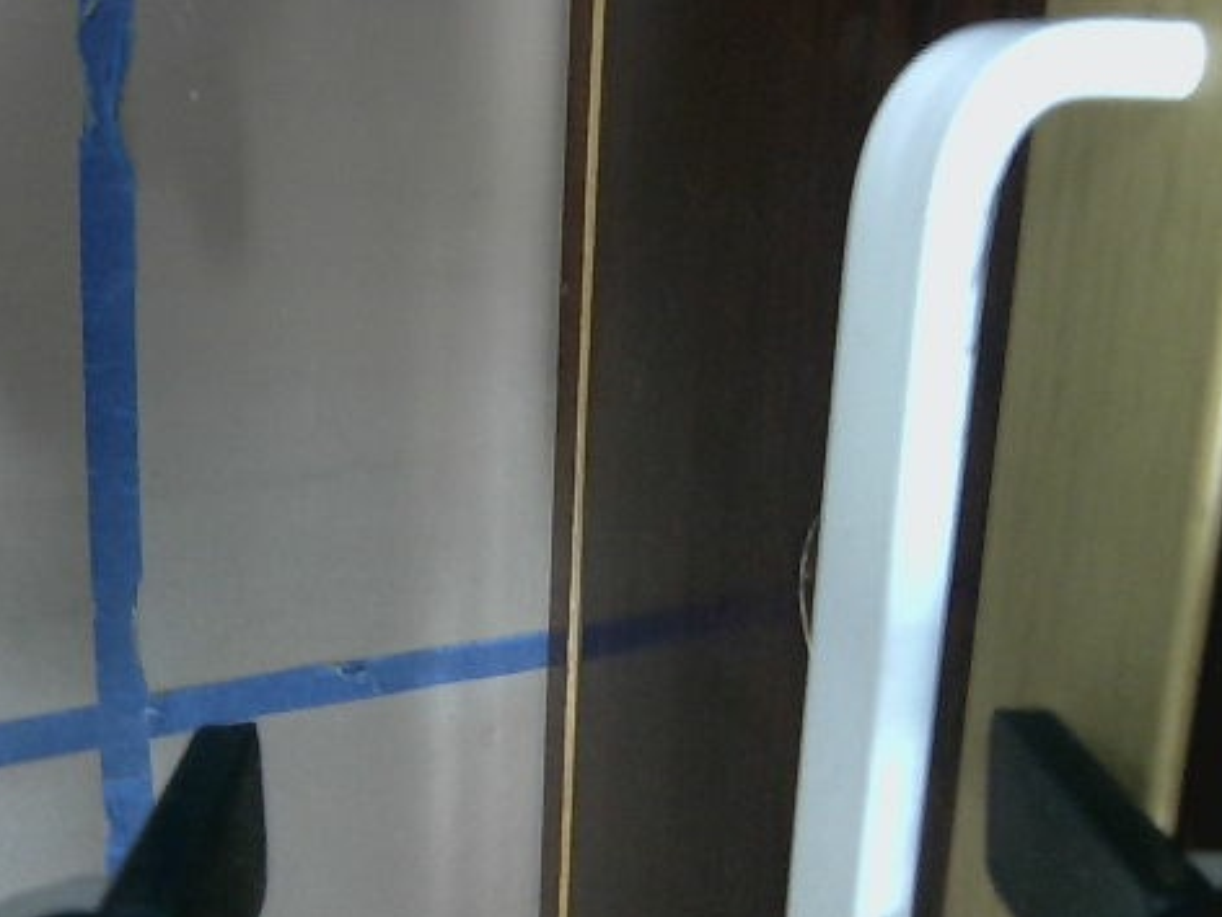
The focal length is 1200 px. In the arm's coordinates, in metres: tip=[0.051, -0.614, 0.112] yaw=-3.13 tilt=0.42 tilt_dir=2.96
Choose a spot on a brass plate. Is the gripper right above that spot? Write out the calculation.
Brass plate: pixel (1163, 332)
Spot straight below the gripper: (371, 482)
Offset right in the image ≈ 0.040 m
Offset up in the image ≈ 0.060 m
Image right, in the arm's axes = (cos(yaw), sin(yaw)) = (cos(-3.13), sin(-3.13)) = (-1.000, -0.012)
Image up, in the arm's axes = (-sin(yaw), cos(yaw)) = (0.012, -1.000)
Move = offset right · image right + offset up · image up = 0.040 · (-1.000, -0.012) + 0.060 · (0.012, -1.000) = (-0.039, -0.060) m
New position = tip + move = (0.051, -0.614) + (-0.039, -0.060) = (0.012, -0.674) m
Length of the move = √((-0.039)² + (-0.060)²) = 0.072 m
Lined up (within 0.02 m)? 0.072 ≥ 0.02, so no
